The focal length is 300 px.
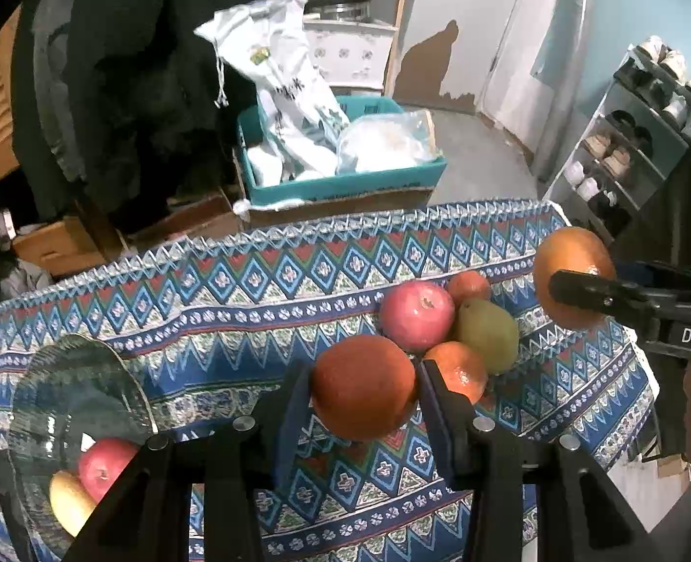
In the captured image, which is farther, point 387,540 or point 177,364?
point 177,364

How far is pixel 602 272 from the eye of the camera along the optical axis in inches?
4.81

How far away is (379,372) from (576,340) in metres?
0.37

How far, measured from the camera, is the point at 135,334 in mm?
255

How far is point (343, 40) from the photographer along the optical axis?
49.0cm

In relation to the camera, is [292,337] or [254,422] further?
[292,337]

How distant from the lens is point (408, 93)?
1412mm

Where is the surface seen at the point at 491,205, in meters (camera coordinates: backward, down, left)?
(-0.406, -0.117, -0.220)

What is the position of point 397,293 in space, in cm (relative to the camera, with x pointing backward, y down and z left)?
(-26.4, 1.1, -4.6)

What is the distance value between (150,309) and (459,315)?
31.8 cm

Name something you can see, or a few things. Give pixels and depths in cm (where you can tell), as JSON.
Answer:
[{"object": "red apple", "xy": [105, 466]}, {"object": "patterned tablecloth", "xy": [246, 312], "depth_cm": 27.5}, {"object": "green pear", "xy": [488, 334], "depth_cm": 25.2}, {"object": "shoe rack", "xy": [627, 156]}, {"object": "yellow fruit", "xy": [71, 502]}, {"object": "teal box", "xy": [344, 183], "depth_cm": 45.0}]

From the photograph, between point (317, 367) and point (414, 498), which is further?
point (414, 498)

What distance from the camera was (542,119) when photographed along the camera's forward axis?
1186 millimetres

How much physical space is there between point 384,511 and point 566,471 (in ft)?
0.68

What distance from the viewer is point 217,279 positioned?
27.9cm

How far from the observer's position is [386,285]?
0.32m

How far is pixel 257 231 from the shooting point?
1.055 feet

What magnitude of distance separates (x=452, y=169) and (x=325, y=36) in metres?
0.83
